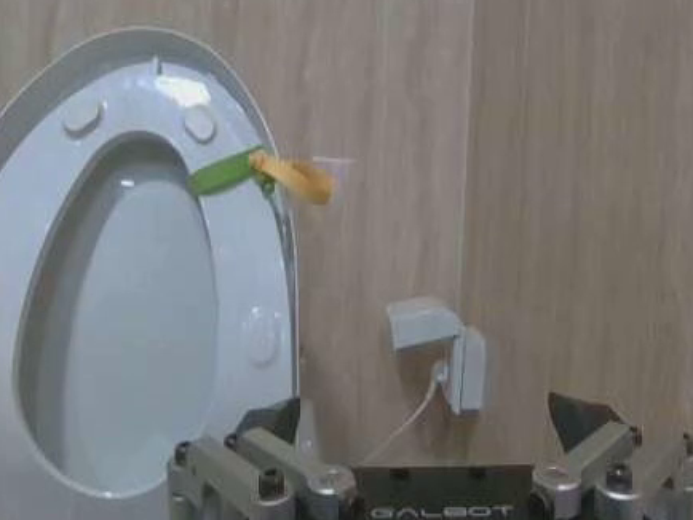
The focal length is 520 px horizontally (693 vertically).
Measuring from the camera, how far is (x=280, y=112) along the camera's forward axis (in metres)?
0.93

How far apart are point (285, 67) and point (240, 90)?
0.916ft

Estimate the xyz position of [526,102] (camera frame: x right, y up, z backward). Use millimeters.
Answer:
(252, 166, -696)

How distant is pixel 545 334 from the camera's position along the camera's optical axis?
24.54 inches

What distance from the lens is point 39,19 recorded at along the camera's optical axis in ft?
2.88

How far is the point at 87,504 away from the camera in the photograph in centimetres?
56.2

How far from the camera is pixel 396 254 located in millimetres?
953

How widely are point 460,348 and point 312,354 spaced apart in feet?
0.87

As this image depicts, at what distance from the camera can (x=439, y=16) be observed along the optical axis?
3.077ft

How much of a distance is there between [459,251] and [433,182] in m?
0.11

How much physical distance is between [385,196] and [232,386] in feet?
1.51

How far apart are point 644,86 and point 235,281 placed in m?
0.45

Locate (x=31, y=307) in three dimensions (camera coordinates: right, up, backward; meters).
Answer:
(-0.338, -0.038, -0.595)

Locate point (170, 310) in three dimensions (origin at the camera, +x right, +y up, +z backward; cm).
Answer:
(-21.2, -4.5, -65.4)

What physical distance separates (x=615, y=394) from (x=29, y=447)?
592mm

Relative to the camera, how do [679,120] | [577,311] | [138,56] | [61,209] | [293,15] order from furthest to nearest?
1. [293,15]
2. [138,56]
3. [61,209]
4. [577,311]
5. [679,120]

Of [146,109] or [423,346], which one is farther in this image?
[423,346]

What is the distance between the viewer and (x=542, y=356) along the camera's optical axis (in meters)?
0.63

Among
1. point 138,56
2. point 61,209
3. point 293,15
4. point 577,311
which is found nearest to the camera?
point 577,311

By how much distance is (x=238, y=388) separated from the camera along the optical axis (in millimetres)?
578

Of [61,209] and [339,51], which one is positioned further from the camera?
[339,51]

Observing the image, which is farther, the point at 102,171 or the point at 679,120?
the point at 102,171

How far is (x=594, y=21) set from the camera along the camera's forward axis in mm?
525
